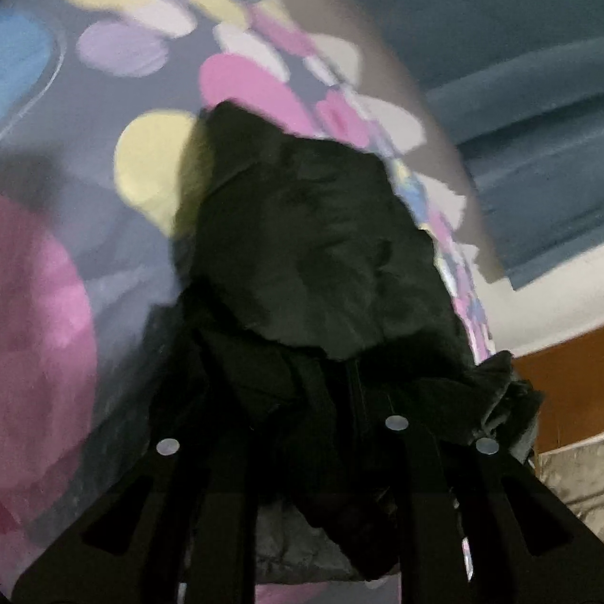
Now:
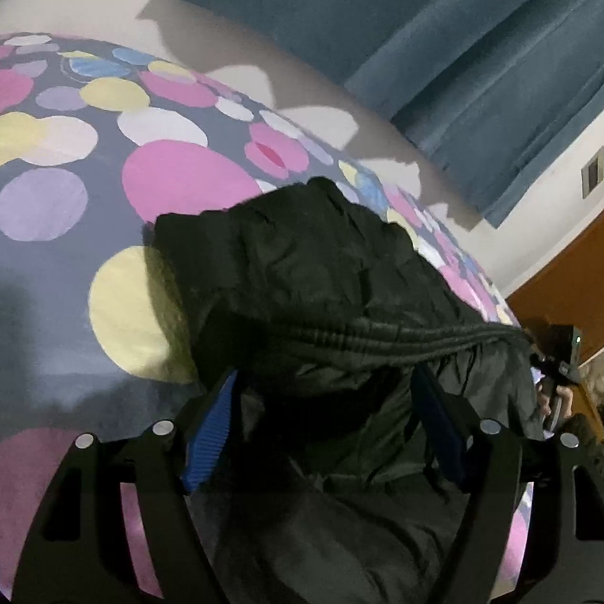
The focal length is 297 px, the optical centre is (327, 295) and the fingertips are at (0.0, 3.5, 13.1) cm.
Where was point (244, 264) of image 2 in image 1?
[283, 164]
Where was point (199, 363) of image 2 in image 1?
[199, 229]
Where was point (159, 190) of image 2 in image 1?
[228, 91]
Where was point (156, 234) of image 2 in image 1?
[212, 115]
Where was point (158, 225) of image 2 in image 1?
[218, 108]
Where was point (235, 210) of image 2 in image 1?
[290, 136]
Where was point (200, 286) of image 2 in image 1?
[234, 164]
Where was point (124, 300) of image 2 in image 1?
[157, 143]
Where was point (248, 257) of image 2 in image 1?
[289, 162]
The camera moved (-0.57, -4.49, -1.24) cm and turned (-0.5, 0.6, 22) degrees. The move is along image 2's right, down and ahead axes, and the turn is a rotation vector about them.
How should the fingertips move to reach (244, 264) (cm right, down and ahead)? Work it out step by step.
Same point in image 1: (283, 164)
Lens distortion: too large to triangulate
Depth ≈ 18.2 cm
Right of the camera ≈ -5.2 cm
Down from the camera ≈ -2.0 cm
From the fingertips = (right, down, depth) − fingertips = (-5.2, -2.0, 18.2) − (0.0, 3.5, 13.1) = (-5.2, -5.5, 5.1) cm
Between the fingers? no
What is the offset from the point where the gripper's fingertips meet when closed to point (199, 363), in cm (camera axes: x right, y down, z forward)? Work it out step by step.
Same point in image 1: (199, 229)
Lens distortion: too large to triangulate
Depth ≈ 14.2 cm
Right of the camera ≈ -6.7 cm
Down from the camera ≈ 3.5 cm
From the fingertips = (right, down, depth) − fingertips = (-6.7, 3.5, 14.2) − (0.0, 3.5, 13.1) = (-6.7, 0.0, 1.1) cm
Between the fingers? no
